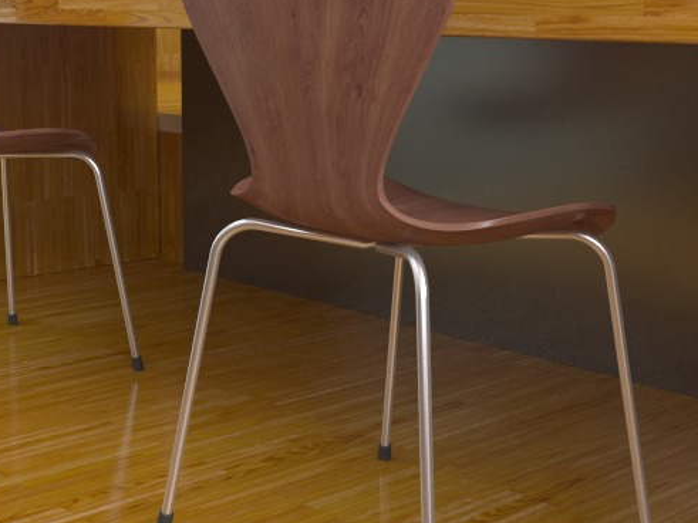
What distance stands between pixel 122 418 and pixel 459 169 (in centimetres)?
79

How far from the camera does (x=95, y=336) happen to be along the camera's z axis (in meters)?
2.28

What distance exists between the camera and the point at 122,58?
2.87 m

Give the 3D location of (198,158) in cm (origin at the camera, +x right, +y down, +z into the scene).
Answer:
(-34, -23, 281)

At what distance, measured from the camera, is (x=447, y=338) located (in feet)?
7.57

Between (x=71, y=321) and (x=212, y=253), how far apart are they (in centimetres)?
111

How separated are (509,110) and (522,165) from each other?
98 mm

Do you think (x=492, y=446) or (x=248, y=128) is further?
(x=492, y=446)

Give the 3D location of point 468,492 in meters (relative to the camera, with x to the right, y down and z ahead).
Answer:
(0.15, 0.29, 1.56)

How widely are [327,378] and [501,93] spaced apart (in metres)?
0.58

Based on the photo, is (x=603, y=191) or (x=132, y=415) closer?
(x=132, y=415)

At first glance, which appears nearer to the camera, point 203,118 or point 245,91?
point 245,91

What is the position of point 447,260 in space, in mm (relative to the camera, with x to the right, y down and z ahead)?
(179, -1, 2315)

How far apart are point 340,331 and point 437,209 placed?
971 mm

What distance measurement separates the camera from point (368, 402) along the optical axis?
1.92 metres

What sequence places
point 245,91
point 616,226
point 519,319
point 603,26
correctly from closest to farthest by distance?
point 603,26 < point 245,91 < point 616,226 < point 519,319

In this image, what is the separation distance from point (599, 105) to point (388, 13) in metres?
1.01

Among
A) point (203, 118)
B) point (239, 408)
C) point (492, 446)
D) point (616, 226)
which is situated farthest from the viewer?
point (203, 118)

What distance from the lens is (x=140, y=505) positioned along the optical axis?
1.50 metres

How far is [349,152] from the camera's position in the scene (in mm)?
1179

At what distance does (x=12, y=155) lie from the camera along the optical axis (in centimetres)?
205

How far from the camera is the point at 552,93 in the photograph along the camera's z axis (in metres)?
2.10

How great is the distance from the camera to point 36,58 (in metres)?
2.71
